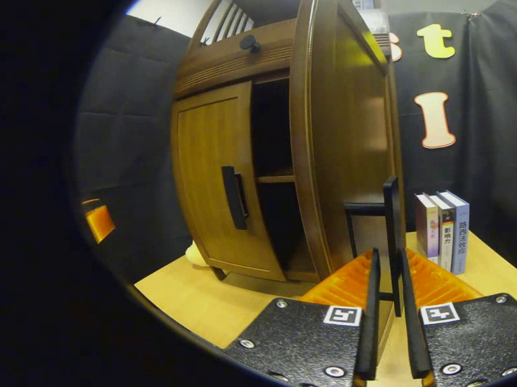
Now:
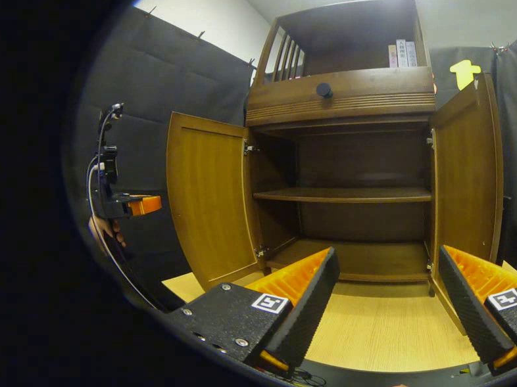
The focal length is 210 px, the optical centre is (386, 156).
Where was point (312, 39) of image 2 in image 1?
[261, 4]
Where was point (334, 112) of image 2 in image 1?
[260, 67]
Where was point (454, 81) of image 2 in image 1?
[421, 44]
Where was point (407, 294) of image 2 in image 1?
hidden
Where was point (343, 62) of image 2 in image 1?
hidden
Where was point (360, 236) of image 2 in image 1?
hidden
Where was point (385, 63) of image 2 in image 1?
hidden
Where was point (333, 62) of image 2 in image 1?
hidden
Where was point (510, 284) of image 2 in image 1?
on the gripper
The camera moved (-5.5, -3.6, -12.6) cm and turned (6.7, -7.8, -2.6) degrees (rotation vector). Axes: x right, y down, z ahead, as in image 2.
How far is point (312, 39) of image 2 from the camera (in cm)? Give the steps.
Same point in image 1: (261, 4)
Lens distortion: too large to triangulate
Estimated depth ≈ 74.7 cm
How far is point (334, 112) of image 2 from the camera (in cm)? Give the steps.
Same point in image 1: (260, 67)
Lens distortion: too large to triangulate
Estimated depth ≈ 47.2 cm
